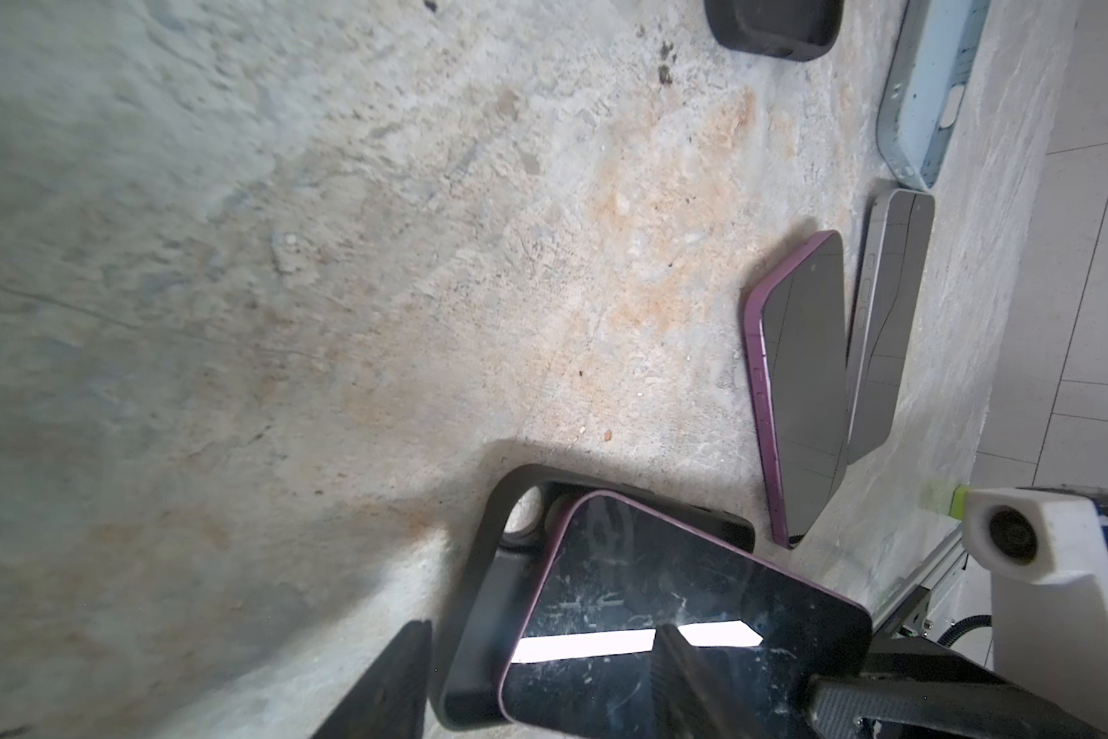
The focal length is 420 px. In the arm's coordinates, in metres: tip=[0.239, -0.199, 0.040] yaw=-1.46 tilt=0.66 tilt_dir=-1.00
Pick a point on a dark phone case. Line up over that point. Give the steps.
Dark phone case: pixel (477, 587)
Spot straight below the gripper: (485, 585)
Error right in the image ≈ -0.001 m
Error up in the image ≈ -0.001 m
Image right, in the arm's axes = (cos(yaw), sin(yaw)) = (cos(-1.46), sin(-1.46)) = (0.111, -0.994)
Image up, in the arm's axes = (-sin(yaw), cos(yaw)) = (0.994, 0.111)
Move = error right * image right + error up * image up = -0.001 * (0.111, -0.994) + (-0.001) * (0.994, 0.111) = (-0.001, 0.001) m
Goal = tip + move = (0.239, -0.199) + (-0.001, 0.001) = (0.238, -0.198) m
Distance to move = sqrt((-0.001)^2 + 0.001^2) = 0.001 m
Lined up before moving (within 0.02 m)? 0.001 < 0.02, so yes
